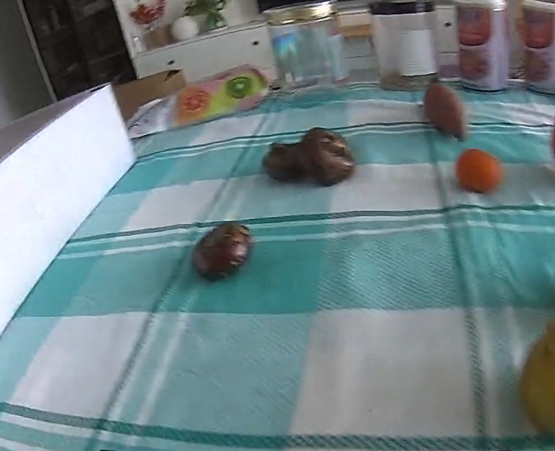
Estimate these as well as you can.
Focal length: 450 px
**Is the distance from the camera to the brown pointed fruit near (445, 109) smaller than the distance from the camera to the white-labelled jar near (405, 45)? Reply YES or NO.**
YES

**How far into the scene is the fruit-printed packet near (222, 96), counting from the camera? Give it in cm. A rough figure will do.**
roughly 56 cm

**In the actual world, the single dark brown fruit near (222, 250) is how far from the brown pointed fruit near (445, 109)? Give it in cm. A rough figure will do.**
roughly 26 cm

